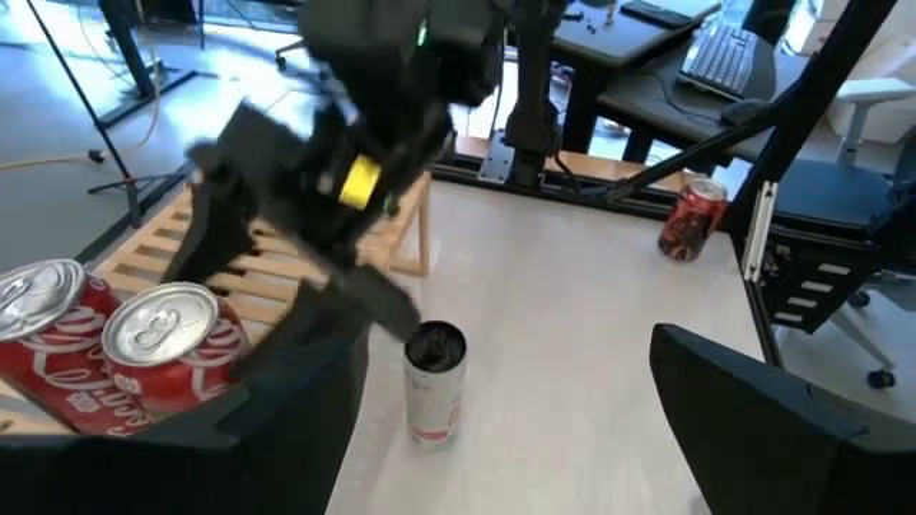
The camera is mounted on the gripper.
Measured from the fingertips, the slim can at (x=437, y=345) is 298 millimetres away.
